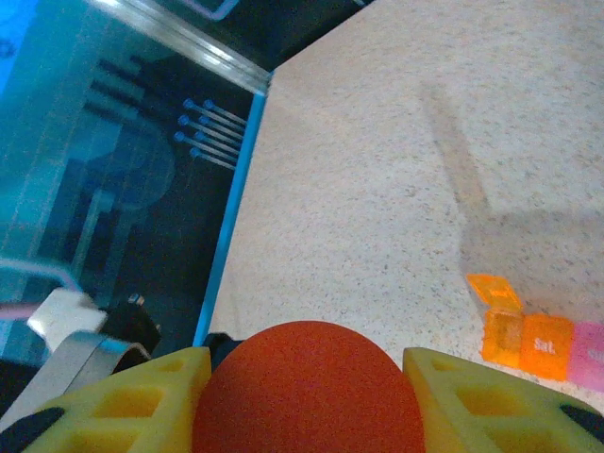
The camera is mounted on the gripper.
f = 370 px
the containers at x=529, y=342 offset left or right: Right: 5.9 in
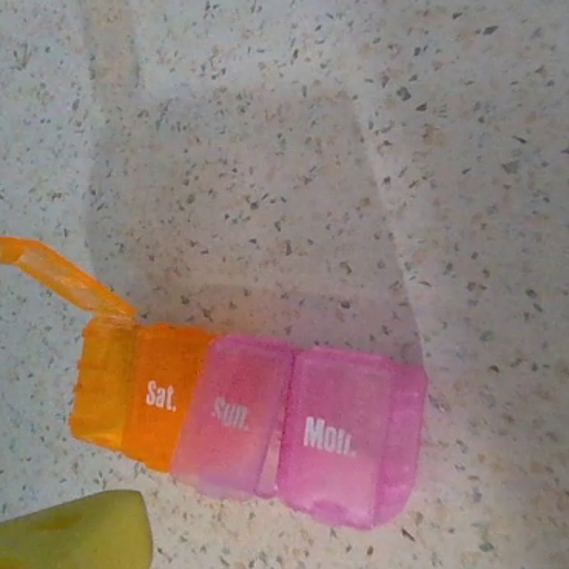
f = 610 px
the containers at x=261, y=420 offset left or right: Left: 1.1 in
